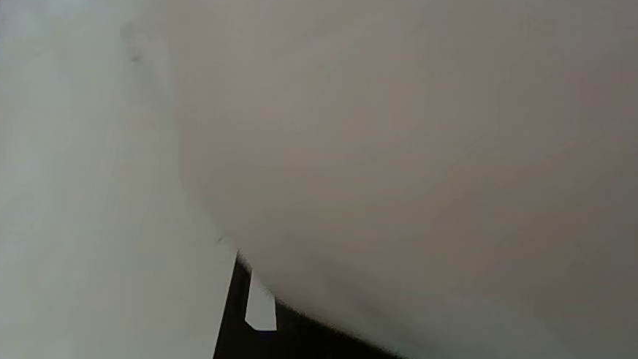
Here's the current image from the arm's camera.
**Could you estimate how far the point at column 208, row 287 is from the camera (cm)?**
16.2 cm

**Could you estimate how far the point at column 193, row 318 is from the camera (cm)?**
15.9 cm

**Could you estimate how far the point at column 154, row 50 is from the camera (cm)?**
19.1 cm

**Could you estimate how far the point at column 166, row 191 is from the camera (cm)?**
17.2 cm

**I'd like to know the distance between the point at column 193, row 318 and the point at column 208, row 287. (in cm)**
1.2 cm

